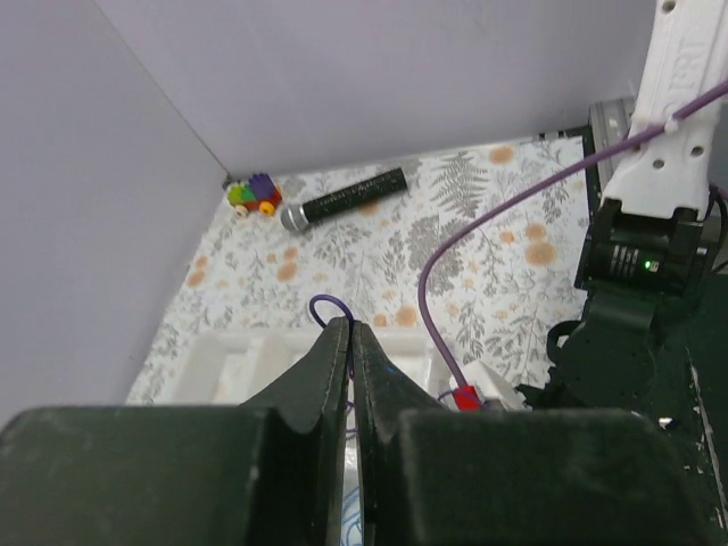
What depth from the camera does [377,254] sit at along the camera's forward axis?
71.7 centimetres

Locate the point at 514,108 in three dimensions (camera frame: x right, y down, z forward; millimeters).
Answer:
(269, -284, 747)

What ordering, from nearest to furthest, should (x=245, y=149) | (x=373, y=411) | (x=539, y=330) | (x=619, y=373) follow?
1. (x=373, y=411)
2. (x=619, y=373)
3. (x=539, y=330)
4. (x=245, y=149)

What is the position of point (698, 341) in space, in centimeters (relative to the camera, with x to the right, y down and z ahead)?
(37.5, 7.0, 48.0)

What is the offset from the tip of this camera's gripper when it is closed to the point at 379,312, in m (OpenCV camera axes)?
(0.037, 0.033, 0.504)

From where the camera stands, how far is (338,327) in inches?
5.25

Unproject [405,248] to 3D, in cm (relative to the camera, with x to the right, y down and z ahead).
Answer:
(7.9, -4.5, 70.4)

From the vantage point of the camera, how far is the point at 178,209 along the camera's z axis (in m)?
0.884

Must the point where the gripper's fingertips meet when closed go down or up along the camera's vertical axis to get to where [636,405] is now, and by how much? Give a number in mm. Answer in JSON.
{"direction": "down", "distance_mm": 64}

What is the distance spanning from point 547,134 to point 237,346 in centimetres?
62.5

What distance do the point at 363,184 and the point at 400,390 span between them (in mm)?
708

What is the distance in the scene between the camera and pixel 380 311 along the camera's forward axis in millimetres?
653

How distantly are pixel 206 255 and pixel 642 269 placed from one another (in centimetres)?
75.0

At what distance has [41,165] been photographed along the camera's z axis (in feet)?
2.130

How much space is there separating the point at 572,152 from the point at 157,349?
762mm

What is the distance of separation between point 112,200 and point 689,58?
0.784m

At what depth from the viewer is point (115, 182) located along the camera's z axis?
2.487 feet

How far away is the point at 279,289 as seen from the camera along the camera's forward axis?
2.467ft

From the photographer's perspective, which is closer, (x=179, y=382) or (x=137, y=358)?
(x=179, y=382)

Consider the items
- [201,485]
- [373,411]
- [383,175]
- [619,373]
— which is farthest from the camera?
[383,175]

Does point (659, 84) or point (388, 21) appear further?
point (388, 21)

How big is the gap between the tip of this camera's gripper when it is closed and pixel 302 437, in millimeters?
108

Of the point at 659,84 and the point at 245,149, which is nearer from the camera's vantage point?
the point at 659,84

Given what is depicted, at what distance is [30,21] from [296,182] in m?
0.477

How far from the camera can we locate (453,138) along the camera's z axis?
81.9 centimetres

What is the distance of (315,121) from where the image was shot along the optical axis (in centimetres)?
85.0

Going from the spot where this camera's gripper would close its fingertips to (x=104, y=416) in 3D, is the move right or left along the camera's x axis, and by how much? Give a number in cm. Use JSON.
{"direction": "left", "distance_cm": 1.8}
